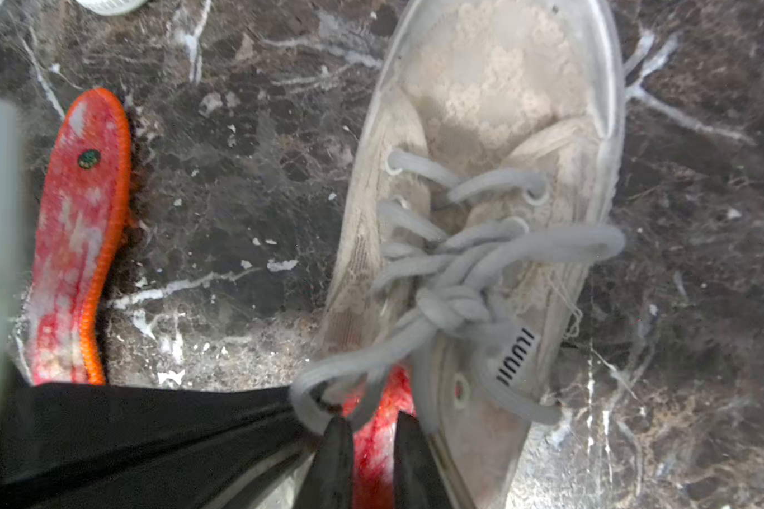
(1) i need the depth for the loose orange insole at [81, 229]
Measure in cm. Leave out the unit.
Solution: 22.9
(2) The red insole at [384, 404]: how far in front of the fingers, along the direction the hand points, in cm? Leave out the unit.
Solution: 1.0
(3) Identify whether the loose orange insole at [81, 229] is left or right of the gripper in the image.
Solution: left
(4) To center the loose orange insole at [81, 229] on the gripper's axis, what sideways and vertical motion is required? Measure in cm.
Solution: 17.6 to the left, 2.2 down
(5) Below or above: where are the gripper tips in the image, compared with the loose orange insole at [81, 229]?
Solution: below
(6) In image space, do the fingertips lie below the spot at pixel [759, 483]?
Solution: no
